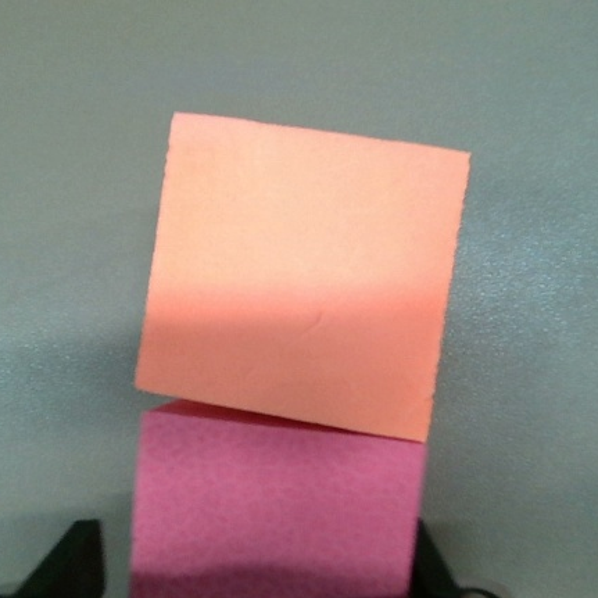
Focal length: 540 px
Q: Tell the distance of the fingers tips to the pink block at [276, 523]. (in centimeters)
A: 5.8 centimetres
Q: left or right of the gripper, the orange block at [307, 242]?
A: right
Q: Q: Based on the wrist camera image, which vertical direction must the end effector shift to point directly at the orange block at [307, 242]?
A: up
